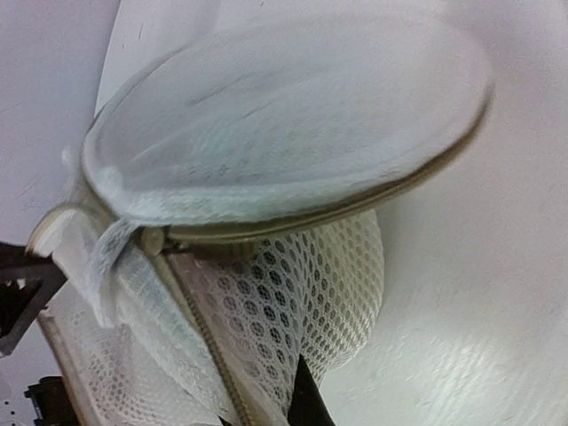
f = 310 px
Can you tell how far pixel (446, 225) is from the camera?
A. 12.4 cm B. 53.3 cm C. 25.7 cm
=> A.
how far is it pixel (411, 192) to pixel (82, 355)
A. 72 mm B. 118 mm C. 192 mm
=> C.
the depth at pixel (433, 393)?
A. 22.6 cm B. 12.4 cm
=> B.
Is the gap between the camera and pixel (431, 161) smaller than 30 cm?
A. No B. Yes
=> B.
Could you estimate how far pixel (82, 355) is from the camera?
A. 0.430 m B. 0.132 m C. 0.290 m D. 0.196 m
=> B.
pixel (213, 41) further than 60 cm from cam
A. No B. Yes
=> A.
